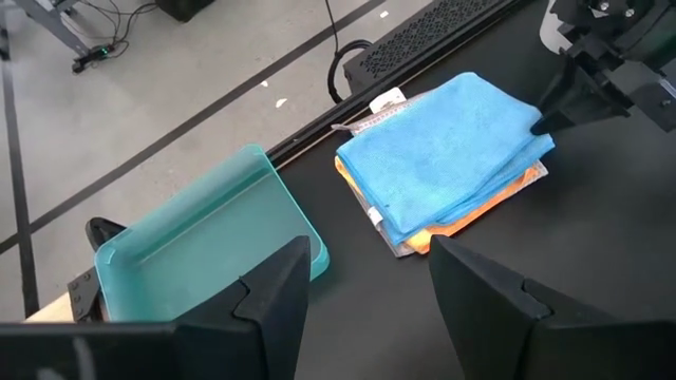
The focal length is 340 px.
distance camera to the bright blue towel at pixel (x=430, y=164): 403mm
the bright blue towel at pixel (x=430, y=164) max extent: 224mm
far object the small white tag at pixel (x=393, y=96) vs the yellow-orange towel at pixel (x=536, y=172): The small white tag
